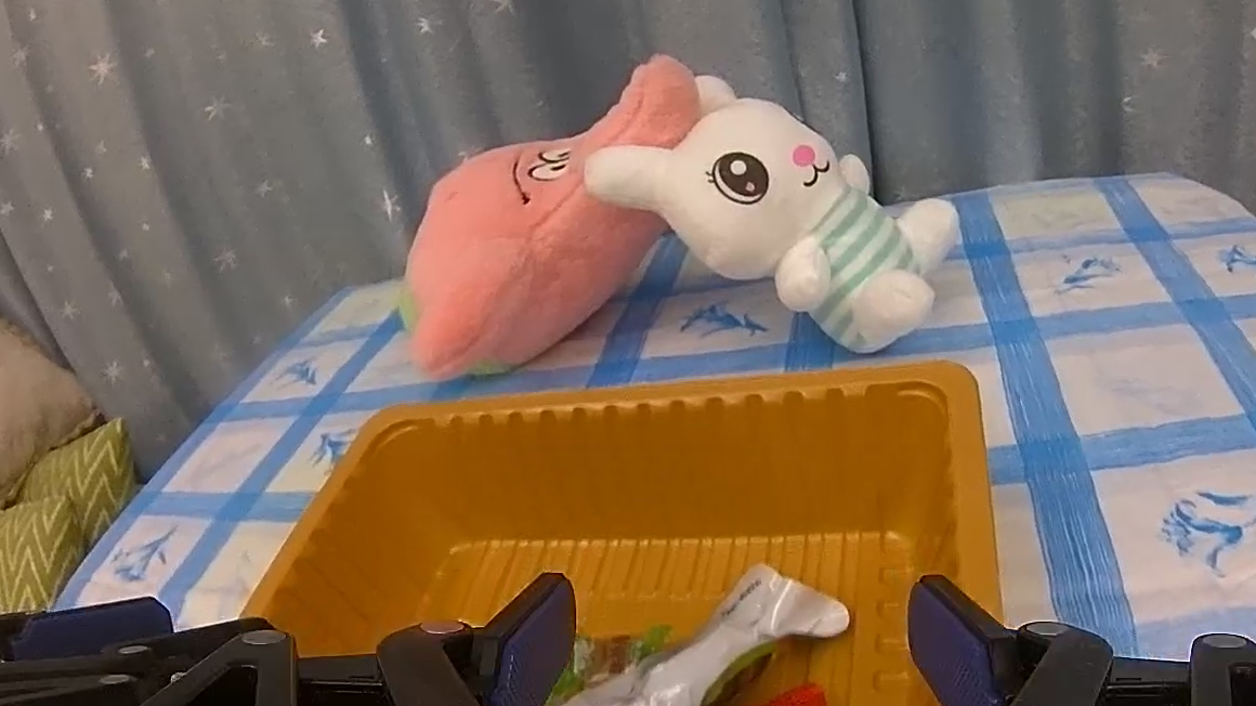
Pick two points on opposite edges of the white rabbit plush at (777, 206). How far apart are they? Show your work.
True size ≈ 15.2 cm
Endpoints: (674, 146), (933, 297)
Apparent size = √((933 − 674)² + (297 − 146)²) = 300 px
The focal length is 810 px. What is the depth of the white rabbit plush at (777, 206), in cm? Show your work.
Depth = focal length × true size ÷ apparent size = 810 × 15.2 ÷ 300 = 41.0 cm
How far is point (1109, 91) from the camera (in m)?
0.608
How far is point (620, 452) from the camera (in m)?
0.330
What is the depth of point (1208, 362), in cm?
37.0
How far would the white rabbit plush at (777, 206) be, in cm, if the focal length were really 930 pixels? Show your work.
Depth = focal length × true size ÷ apparent size = 930 × 15.2 ÷ 300 = 47.1 cm
